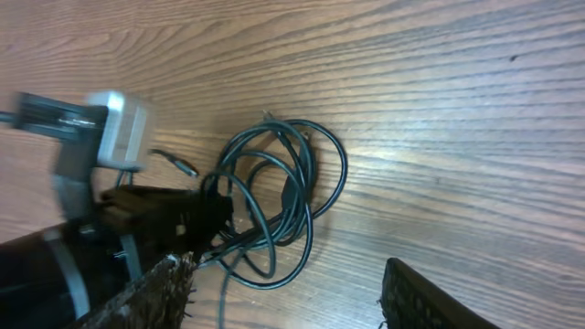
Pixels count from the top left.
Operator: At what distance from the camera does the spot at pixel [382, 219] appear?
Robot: 240 millimeters
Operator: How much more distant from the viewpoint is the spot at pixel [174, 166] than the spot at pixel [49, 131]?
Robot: 180 millimeters
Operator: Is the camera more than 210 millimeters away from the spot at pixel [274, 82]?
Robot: Yep
